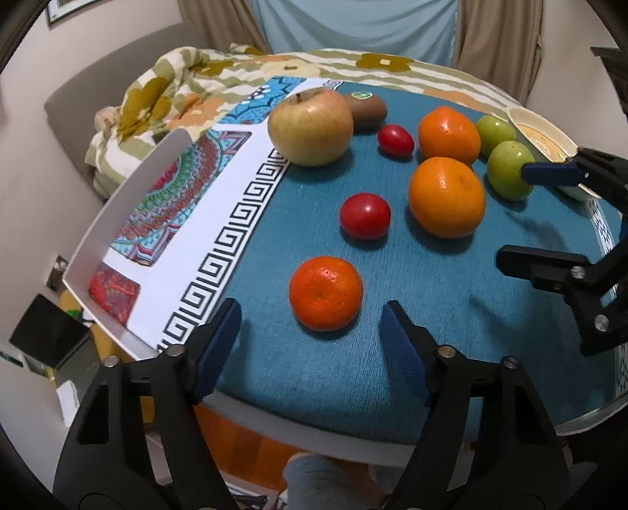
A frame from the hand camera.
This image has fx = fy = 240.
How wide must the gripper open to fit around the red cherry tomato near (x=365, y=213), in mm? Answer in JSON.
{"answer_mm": 32}
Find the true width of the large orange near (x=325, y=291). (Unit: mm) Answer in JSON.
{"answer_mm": 38}
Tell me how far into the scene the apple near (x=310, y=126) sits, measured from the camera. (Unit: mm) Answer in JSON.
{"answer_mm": 161}
